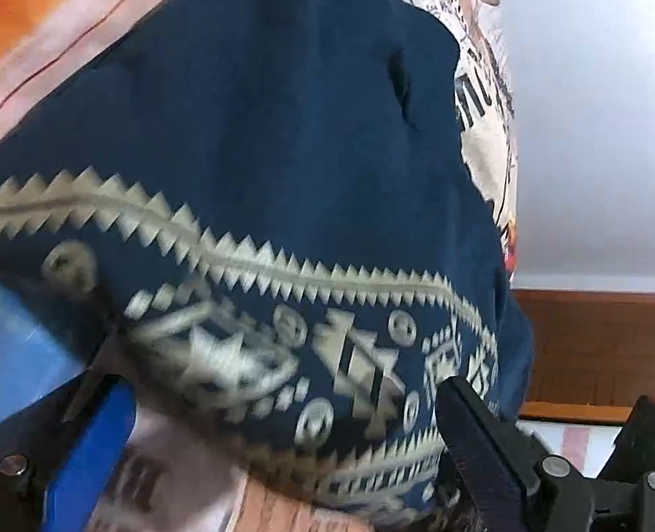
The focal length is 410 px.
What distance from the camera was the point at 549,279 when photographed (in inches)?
89.25

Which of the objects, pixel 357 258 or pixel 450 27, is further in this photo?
pixel 450 27

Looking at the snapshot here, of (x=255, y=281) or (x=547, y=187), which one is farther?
(x=547, y=187)

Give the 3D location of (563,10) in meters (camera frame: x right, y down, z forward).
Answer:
(0.848, -0.879, 1.046)

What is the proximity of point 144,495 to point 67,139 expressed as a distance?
94mm

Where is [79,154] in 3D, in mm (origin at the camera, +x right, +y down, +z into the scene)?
(-54, -25, 77)

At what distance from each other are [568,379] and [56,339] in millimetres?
2279

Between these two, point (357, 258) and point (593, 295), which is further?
point (593, 295)

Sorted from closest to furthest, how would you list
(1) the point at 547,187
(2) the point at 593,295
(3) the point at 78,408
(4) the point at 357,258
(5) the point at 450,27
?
(3) the point at 78,408, (4) the point at 357,258, (5) the point at 450,27, (1) the point at 547,187, (2) the point at 593,295

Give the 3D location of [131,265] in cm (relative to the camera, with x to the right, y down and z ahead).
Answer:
(-4.1, 0.0, 8.0)

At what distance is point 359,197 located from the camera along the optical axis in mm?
143

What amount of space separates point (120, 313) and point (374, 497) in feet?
0.344

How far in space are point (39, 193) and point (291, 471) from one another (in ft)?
0.341

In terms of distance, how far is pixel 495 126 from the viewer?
0.332m

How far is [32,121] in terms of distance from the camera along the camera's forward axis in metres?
0.074

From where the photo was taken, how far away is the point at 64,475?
0.060 m

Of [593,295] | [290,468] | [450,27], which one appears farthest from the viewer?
[593,295]

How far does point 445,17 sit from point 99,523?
0.363 m

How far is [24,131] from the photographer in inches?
2.83

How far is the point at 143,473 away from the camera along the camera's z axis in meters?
0.093

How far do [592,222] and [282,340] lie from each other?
220.6 cm

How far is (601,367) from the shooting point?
5.856ft

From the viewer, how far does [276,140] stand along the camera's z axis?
0.115m
